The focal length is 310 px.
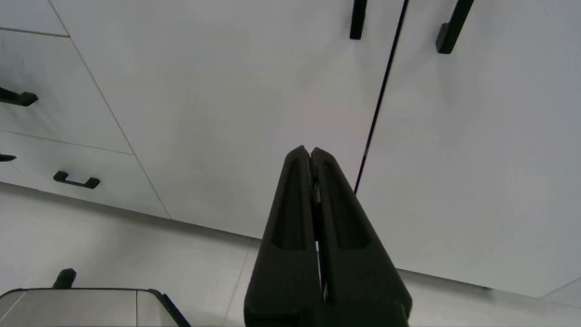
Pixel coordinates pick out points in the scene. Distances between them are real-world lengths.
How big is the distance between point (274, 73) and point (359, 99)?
0.320 feet

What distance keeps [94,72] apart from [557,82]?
0.523 meters

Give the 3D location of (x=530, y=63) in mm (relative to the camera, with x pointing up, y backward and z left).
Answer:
(87, -268, -208)

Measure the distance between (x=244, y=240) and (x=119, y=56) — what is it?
513mm

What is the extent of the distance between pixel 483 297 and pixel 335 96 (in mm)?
621

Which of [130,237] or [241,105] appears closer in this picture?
[241,105]

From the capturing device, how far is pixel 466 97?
0.304 meters

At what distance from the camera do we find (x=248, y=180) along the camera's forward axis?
0.503 meters

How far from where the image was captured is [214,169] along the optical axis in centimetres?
50.7

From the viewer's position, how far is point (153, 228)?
0.795 meters

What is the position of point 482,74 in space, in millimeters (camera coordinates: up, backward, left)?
(82, -283, -176)

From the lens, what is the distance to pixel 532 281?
21.31 inches

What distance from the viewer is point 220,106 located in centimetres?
39.9

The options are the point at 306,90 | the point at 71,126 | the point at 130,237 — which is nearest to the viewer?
the point at 306,90

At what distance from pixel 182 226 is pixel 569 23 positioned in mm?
792

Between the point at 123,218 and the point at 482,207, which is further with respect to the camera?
the point at 123,218

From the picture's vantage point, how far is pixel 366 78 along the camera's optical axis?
316 mm

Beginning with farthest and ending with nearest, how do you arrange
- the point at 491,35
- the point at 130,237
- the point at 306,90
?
the point at 130,237 > the point at 306,90 > the point at 491,35

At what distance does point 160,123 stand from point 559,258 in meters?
0.640

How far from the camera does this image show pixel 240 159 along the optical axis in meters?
0.469

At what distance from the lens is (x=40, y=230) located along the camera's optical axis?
0.801 m

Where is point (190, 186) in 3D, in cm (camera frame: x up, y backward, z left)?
(-4.2, -56.5, 18.2)

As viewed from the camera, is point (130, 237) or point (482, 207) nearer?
point (482, 207)
